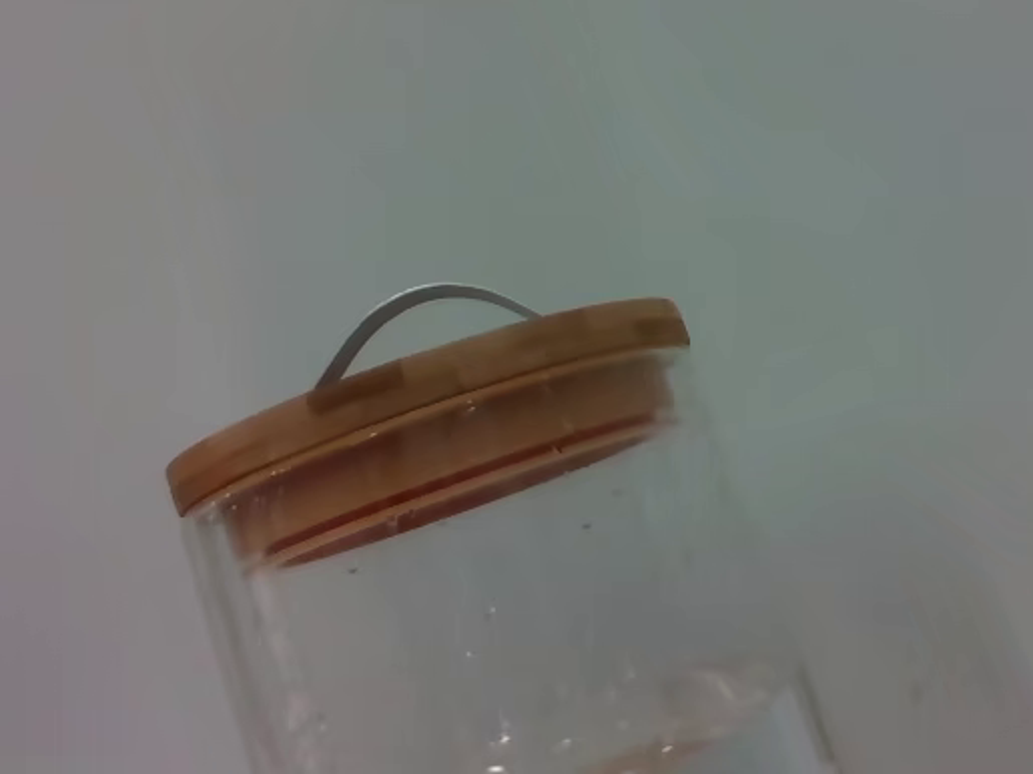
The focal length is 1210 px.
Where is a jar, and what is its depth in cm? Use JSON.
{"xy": [474, 558], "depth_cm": 30.3}
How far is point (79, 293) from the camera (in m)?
0.379
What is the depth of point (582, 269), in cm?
39.7
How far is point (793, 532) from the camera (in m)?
0.403
